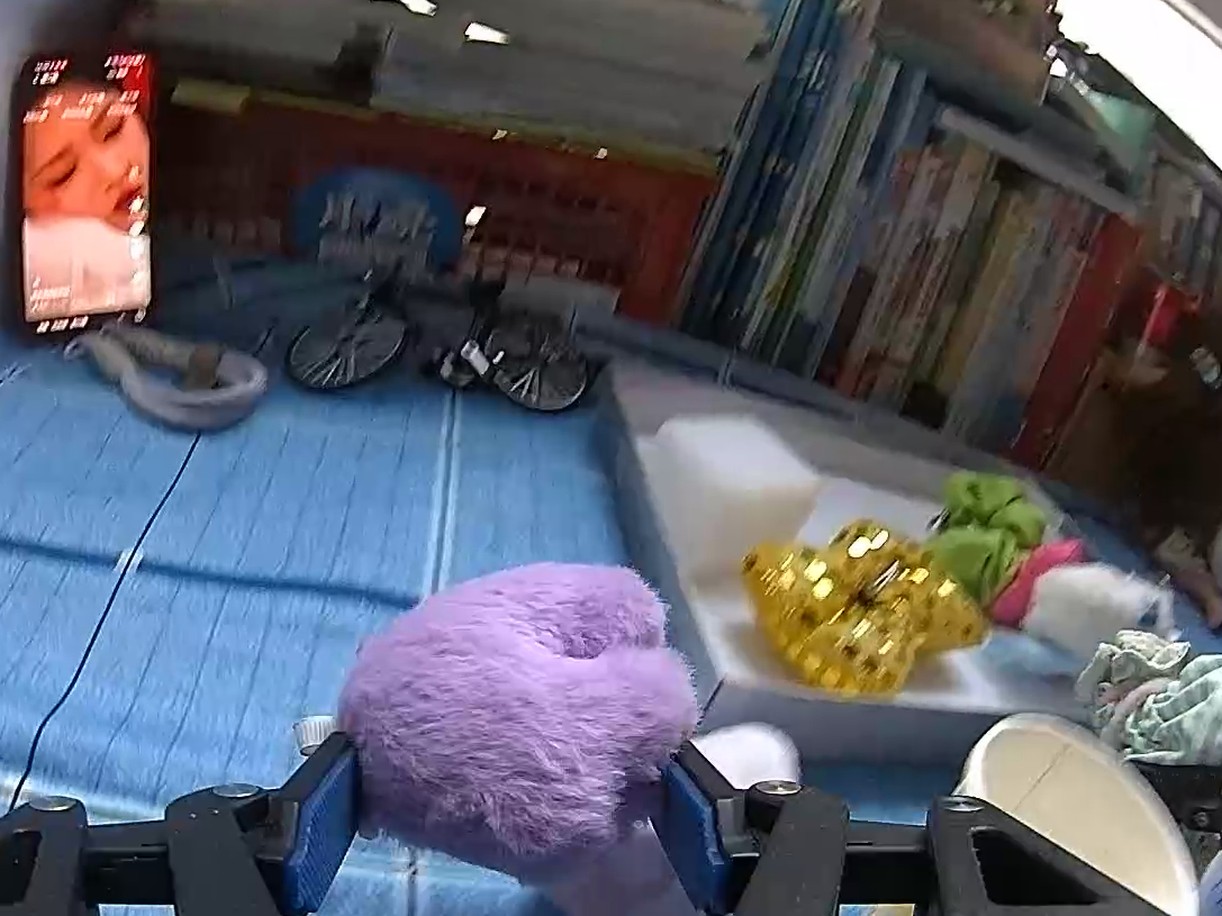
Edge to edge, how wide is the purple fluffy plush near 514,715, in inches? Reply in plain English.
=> The breadth of the purple fluffy plush near 514,715 is about 2.2 inches.
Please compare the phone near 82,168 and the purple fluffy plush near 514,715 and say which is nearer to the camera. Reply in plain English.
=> Checking the phone near 82,168 against the purple fluffy plush near 514,715, the one with less depth is the purple fluffy plush.
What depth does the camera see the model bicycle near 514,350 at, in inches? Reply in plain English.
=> The camera sees the model bicycle near 514,350 at a depth of 18.2 inches.
